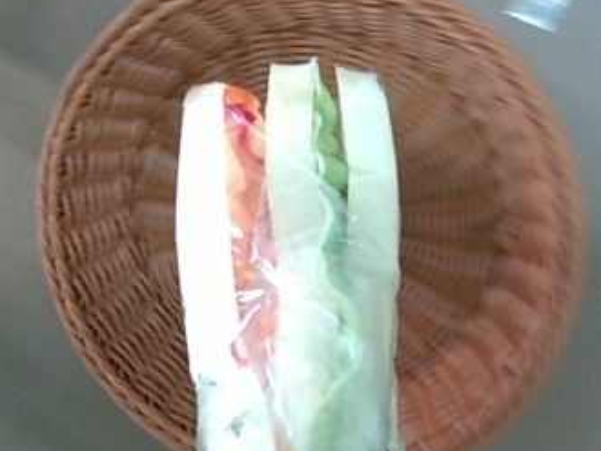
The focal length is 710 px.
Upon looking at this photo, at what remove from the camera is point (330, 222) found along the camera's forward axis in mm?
151

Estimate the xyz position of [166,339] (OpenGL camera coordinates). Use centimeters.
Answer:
(-8.1, -6.9, -44.6)

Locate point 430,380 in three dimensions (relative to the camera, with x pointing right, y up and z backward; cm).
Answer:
(7.5, -8.9, -41.0)

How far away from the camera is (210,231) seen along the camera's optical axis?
0.492 feet

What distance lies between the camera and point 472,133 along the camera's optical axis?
384 millimetres

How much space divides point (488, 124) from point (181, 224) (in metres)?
0.26

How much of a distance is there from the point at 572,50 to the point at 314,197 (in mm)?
279

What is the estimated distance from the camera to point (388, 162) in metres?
0.17

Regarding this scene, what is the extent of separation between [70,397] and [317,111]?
0.40 metres

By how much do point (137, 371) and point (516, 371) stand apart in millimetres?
216

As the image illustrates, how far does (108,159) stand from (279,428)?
31.9cm

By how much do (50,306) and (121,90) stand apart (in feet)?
0.56

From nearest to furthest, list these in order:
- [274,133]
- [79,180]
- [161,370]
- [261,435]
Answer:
[261,435] < [274,133] < [79,180] < [161,370]

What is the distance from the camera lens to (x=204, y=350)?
13.9 centimetres

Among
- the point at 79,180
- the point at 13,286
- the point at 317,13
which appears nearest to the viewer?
the point at 317,13

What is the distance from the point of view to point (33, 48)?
445mm

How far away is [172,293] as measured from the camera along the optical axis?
448 mm

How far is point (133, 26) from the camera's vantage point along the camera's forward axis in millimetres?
366

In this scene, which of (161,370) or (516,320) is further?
(161,370)

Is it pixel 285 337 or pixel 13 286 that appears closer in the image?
pixel 285 337

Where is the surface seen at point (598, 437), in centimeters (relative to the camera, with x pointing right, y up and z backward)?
(17.9, -12.7, -42.2)

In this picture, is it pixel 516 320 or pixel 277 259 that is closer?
pixel 277 259

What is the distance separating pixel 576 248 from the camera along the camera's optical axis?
1.117 ft
